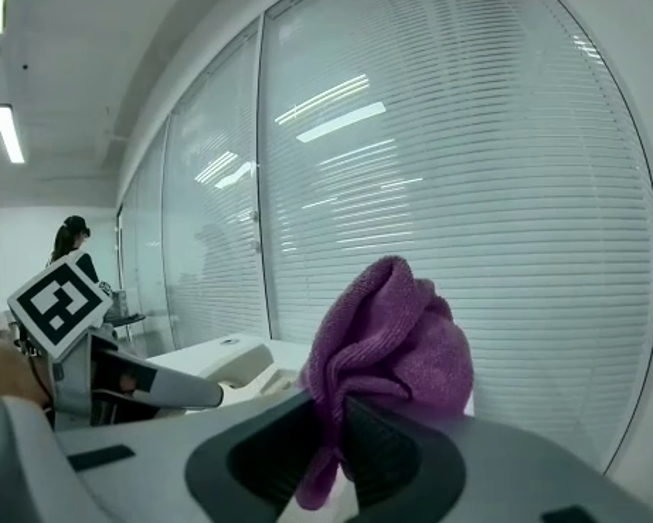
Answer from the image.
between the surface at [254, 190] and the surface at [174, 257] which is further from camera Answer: the surface at [174, 257]
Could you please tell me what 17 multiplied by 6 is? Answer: It is 102.
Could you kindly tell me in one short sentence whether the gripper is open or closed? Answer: The gripper is closed on the item it is holding.
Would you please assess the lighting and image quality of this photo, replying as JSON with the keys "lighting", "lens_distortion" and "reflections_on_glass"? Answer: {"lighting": "bright indoor lighting from ceiling lights", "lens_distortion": true, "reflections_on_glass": true}
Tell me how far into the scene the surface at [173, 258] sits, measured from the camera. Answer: ~122.7 cm
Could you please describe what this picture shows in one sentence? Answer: A gripper with dark fingers holds a purple cloth in front of a glass partition with white blinds, while a person and a device bearing a black-and-white square marker appear on the left.
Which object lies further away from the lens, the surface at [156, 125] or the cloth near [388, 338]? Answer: the surface at [156, 125]
